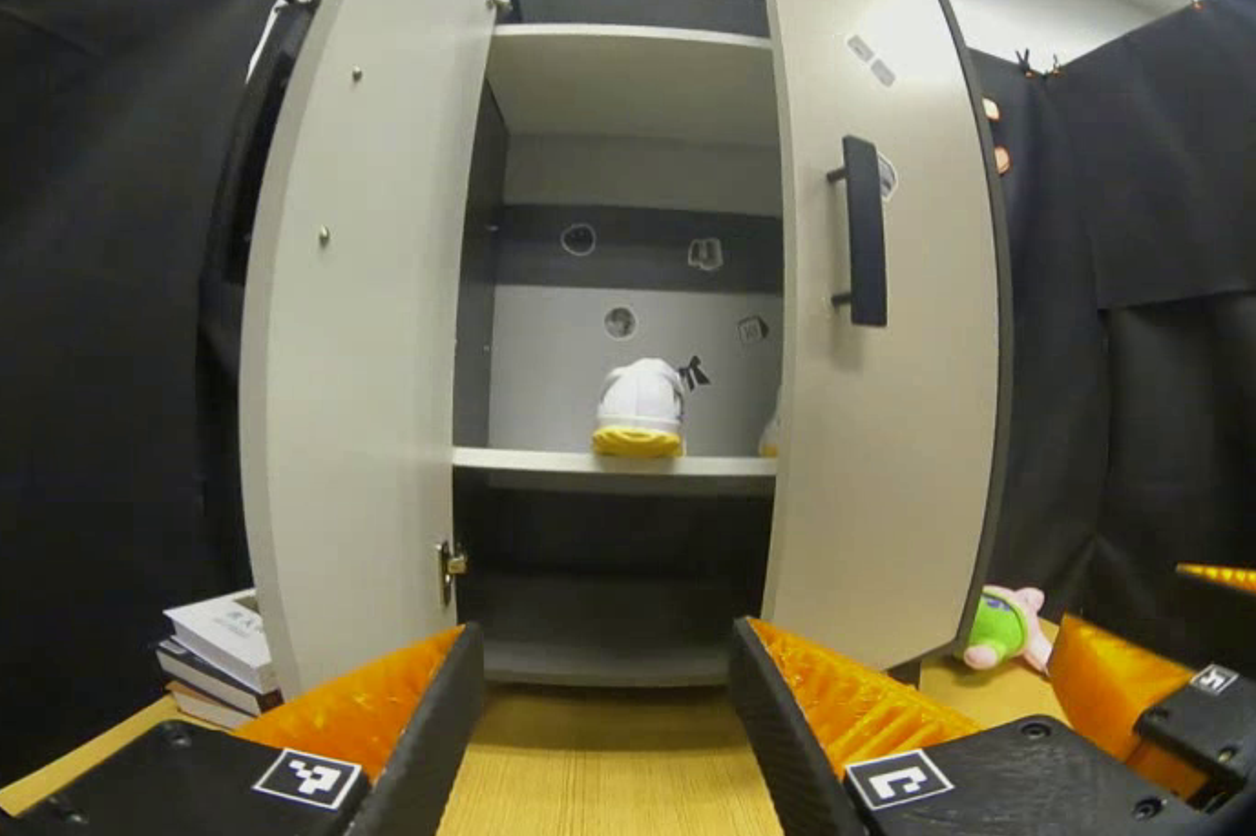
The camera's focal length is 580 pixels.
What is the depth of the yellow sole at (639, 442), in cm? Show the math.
Physical size ≈ 6.6 cm
Edges: (592, 439), (681, 445)
Apparent size = sqrt((681 - 592)^2 + (445 - 439)^2) = 89 px
Distance = focal length * physical size / apparent size = 580 * 6.6 / 89 = 43.0 cm
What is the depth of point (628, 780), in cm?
40.5
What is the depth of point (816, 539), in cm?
37.5
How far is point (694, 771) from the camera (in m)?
0.418
